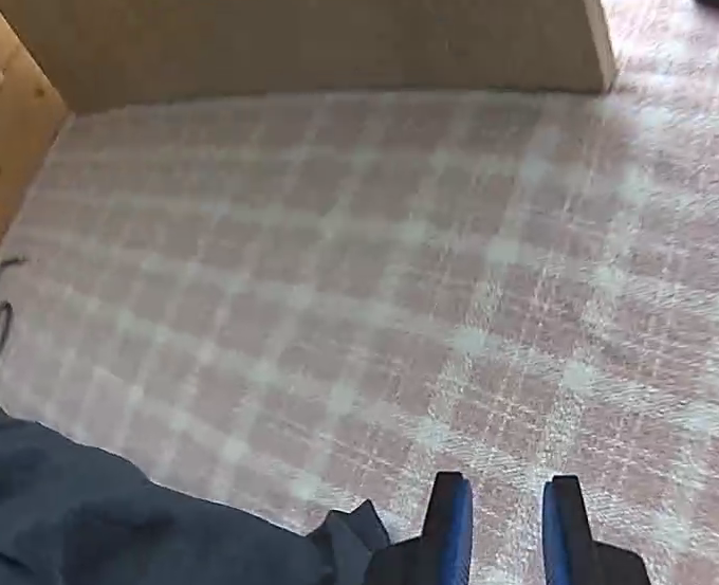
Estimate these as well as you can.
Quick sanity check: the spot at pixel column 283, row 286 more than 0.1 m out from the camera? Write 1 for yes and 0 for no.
1

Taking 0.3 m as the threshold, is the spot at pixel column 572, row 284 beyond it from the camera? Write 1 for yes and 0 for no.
0

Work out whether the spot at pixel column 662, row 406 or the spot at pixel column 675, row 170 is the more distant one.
the spot at pixel column 675, row 170

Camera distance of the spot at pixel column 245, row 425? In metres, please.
The spot at pixel column 245, row 425 sits about 0.242 m away.

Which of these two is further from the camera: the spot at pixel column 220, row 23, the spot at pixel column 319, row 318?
The spot at pixel column 220, row 23 lies farther out.

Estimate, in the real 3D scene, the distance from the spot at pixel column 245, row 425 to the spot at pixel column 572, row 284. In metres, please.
My estimate is 0.131 m.

